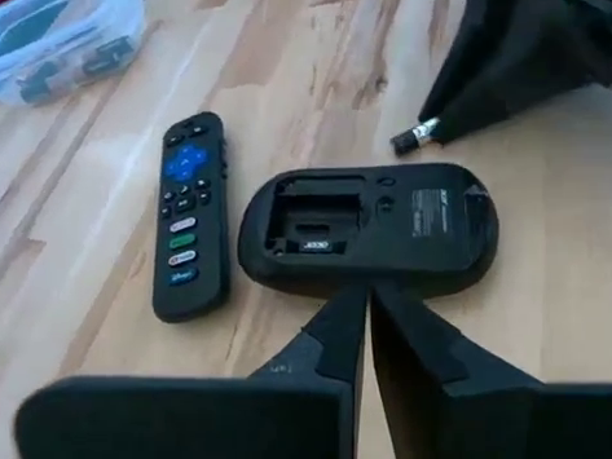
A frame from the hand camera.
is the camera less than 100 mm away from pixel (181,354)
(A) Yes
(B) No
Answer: (B)
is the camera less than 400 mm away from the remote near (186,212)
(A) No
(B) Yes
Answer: (B)
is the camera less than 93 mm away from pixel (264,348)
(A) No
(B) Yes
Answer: (A)
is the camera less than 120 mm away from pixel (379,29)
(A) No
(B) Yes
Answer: (A)
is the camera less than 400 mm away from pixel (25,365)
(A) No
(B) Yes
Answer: (B)
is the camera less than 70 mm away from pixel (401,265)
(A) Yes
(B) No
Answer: (B)
